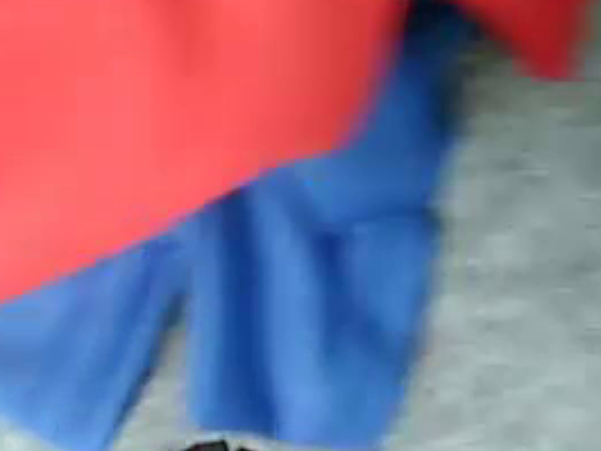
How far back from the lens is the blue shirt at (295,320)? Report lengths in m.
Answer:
0.201
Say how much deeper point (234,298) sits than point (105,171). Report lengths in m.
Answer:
0.034
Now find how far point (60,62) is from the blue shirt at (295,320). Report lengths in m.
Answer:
0.075
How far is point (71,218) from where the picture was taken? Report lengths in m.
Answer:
0.163
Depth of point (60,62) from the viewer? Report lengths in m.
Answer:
0.150
